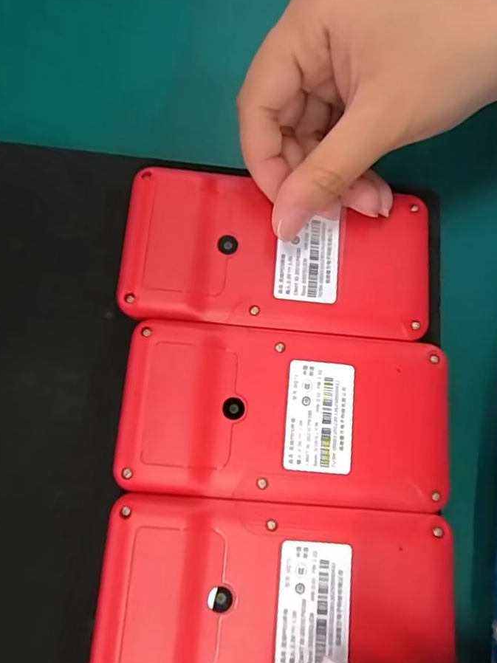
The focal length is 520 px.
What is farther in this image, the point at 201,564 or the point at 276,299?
the point at 276,299

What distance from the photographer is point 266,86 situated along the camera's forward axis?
0.17 meters

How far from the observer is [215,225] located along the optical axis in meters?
0.20

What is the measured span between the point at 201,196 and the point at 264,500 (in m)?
0.12

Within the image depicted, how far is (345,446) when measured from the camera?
0.624 feet

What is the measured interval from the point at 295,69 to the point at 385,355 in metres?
0.11

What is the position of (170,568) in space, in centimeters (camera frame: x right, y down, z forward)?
(-2.5, 7.8, 17.6)

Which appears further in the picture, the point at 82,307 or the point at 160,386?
the point at 82,307

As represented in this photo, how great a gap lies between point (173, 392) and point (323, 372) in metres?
0.06

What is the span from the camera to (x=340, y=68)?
0.563ft

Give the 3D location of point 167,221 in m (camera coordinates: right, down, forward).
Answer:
(-0.031, -0.043, 0.201)

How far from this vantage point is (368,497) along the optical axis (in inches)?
7.45

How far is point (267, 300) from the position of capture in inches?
7.90

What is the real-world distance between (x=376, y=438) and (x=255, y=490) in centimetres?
4.9

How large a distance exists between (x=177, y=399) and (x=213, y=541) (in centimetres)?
5.0

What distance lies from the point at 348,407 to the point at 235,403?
0.04 metres

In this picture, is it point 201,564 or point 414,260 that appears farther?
point 414,260

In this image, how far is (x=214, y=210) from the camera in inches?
8.07

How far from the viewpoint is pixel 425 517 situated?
0.19 m

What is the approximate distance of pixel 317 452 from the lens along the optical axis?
0.621 ft

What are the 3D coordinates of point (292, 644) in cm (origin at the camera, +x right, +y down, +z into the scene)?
(1.5, 10.4, 17.7)
